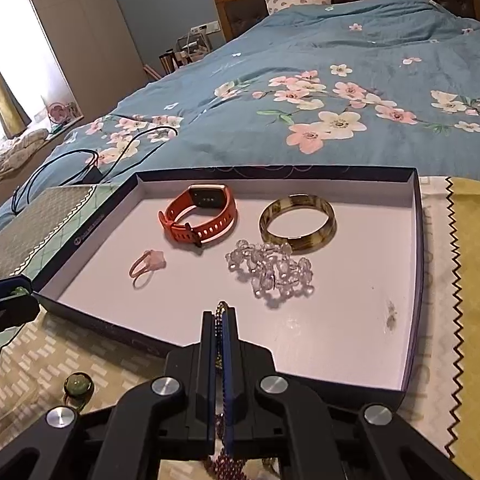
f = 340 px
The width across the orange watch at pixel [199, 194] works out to 6.7 cm.
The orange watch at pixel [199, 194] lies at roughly 31.7 cm from the camera.
